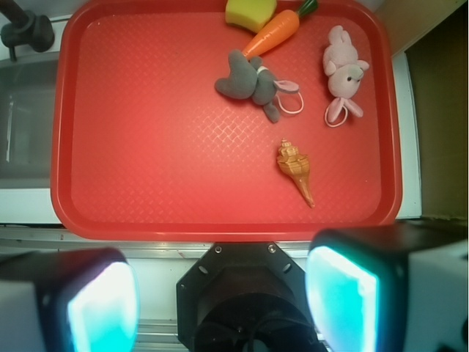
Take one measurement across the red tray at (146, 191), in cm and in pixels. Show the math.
Actual size: about 41.2 cm
Edge pixels: (54, 120), (396, 120)
Size in pixels = 396 - 54 = 342 px
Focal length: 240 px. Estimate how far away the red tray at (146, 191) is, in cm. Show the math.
Distance from the camera = focal length * actual size / size in pixels = 240 * 41.2 / 342 = 28.9 cm
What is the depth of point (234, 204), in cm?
28.6
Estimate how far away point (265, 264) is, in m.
0.27
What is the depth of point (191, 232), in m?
0.28
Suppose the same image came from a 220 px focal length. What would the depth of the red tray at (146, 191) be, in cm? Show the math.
Distance from the camera = focal length * actual size / size in pixels = 220 * 41.2 / 342 = 26.5 cm
